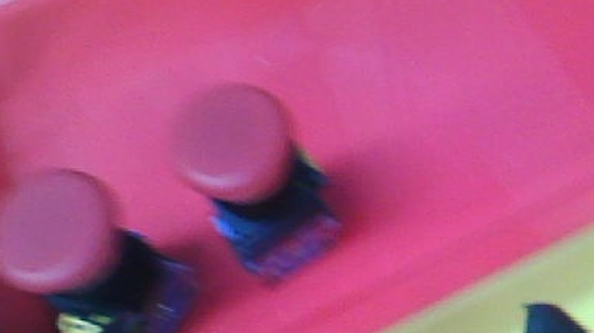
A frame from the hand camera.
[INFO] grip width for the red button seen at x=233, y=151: 3.6 centimetres
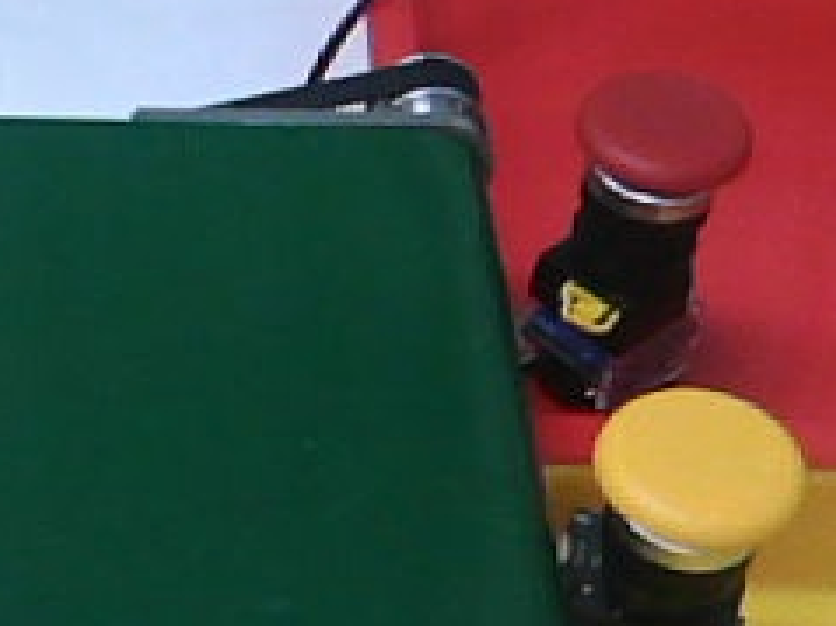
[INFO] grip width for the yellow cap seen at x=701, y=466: 3.6 centimetres
